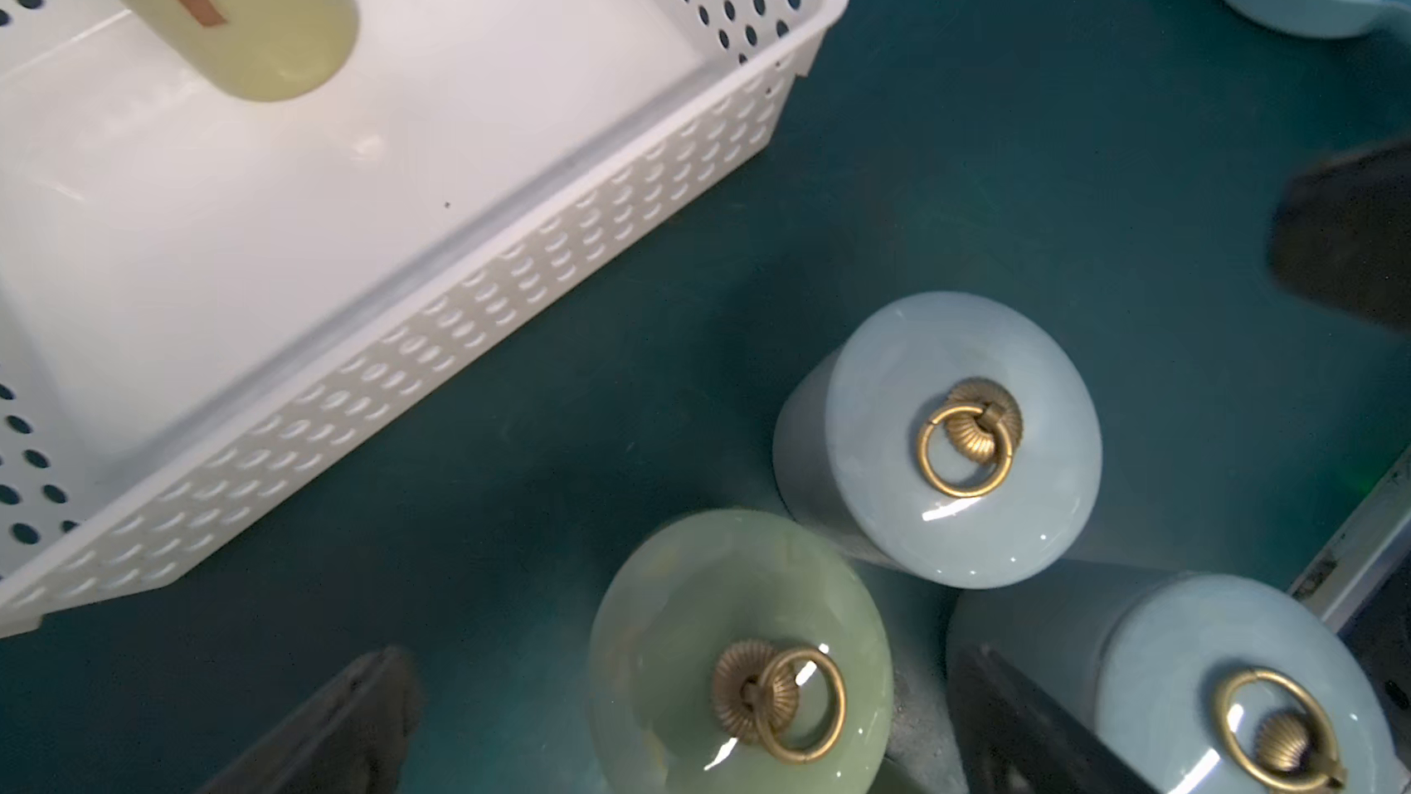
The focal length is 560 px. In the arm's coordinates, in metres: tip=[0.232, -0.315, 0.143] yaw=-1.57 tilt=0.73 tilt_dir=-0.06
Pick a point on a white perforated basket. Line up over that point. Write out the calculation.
White perforated basket: at (200, 277)
Going straight down, the gripper lands at: (675, 609)
Offset right in the image ≈ -0.199 m
Offset up in the image ≈ 0.111 m
Image right, in the arm's axes = (cos(yaw), sin(yaw)) = (cos(-1.57), sin(-1.57)) = (0.001, -1.000)
Image up, in the arm's axes = (-sin(yaw), cos(yaw)) = (1.000, 0.001)
Move = offset right · image right + offset up · image up = -0.199 · (0.001, -1.000) + 0.111 · (1.000, 0.001) = (0.111, 0.199) m
New position = tip + move = (0.232, -0.315) + (0.111, 0.199) = (0.343, -0.116) m
Distance to move = √(0.111² + 0.199²) = 0.228 m
Lined up before the move (within 0.02 m)? 0.228 ≥ 0.02, so no
